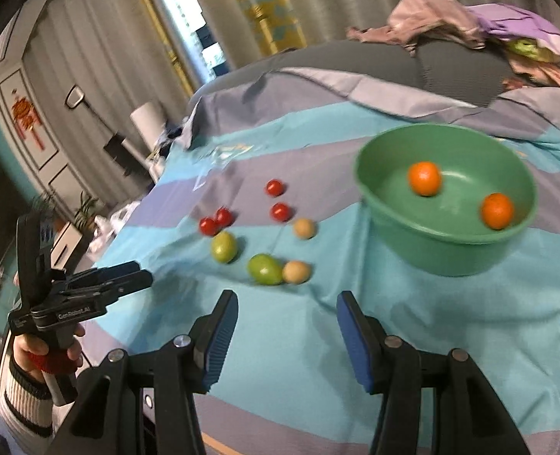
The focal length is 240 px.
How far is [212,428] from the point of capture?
15.3 cm

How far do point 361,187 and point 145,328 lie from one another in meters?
0.316

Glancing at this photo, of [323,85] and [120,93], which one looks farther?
[120,93]

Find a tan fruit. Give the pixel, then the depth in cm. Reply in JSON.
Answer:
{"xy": [296, 272], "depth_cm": 23.5}

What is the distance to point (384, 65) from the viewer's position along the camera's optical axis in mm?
442

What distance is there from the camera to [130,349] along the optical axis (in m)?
0.244

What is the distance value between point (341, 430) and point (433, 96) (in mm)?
579

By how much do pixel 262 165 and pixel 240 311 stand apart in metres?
0.290

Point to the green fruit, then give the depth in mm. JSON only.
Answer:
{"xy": [265, 269], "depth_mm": 245}

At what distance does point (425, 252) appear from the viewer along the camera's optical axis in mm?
166

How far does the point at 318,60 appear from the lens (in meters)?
0.506

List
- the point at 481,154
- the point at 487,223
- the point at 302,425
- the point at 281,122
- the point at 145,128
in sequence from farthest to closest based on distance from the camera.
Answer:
the point at 145,128 → the point at 281,122 → the point at 481,154 → the point at 487,223 → the point at 302,425

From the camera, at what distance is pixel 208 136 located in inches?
28.90

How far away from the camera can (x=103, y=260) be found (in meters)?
0.459

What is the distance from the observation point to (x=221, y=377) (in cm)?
18.8

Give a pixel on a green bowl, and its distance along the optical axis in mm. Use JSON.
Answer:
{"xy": [399, 231], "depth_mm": 172}

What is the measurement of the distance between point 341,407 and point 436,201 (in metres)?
0.251

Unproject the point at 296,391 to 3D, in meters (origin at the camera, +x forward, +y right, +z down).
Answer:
(0.155, 0.012, 0.131)

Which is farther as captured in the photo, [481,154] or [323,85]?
[323,85]

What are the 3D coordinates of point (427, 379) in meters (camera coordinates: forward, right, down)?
(0.056, 0.050, 0.052)
